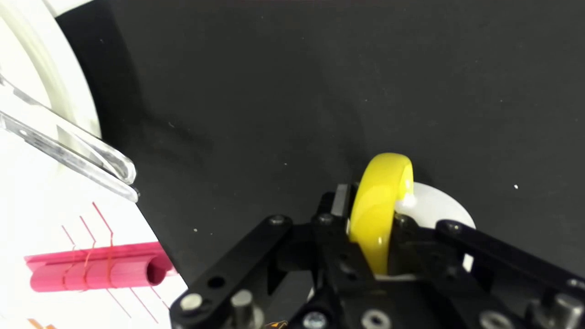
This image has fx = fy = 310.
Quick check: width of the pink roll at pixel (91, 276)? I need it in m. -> around 0.042 m
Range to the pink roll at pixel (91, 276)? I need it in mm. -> around 292 mm
